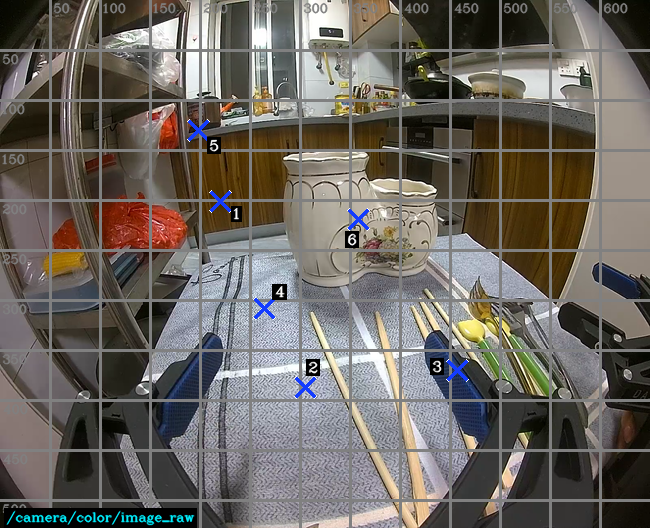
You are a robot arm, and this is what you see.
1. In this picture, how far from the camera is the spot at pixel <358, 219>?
Roughly 0.226 meters
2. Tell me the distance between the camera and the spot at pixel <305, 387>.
Roughly 0.158 meters
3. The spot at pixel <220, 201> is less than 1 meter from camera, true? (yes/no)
No
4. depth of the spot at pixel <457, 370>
Roughly 0.079 meters
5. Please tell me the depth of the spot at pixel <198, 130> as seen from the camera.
Roughly 1.313 meters
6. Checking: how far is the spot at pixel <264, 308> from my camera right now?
Roughly 0.238 meters
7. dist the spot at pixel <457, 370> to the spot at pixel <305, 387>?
Roughly 0.110 meters
